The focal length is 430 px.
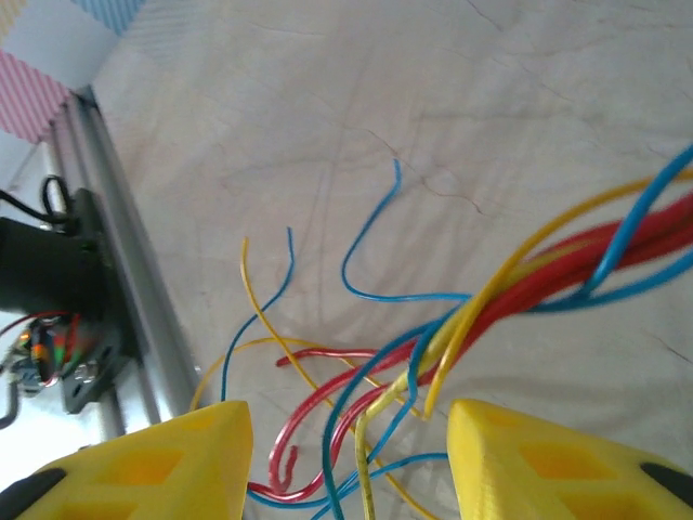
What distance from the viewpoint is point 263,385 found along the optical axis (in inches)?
7.67

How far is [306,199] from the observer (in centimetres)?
21.5

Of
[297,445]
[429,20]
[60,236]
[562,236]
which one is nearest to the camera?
[562,236]

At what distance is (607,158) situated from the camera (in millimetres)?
139

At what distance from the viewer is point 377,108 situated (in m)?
0.206

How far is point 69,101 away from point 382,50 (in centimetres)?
45.9

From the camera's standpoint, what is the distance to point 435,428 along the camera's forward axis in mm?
145

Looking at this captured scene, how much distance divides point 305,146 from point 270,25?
4.70 inches

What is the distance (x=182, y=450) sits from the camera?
0.231 feet

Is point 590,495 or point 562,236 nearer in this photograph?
point 590,495

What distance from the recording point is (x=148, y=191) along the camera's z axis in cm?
31.7

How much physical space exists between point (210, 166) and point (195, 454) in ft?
0.779

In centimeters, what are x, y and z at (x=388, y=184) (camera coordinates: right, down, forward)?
(2.1, -3.4, 18.8)

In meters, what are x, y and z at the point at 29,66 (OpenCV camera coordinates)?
(-0.355, -0.222, 0.480)

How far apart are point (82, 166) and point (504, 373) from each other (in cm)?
43.0

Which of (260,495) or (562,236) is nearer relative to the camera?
(562,236)

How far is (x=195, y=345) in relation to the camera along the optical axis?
0.232 meters
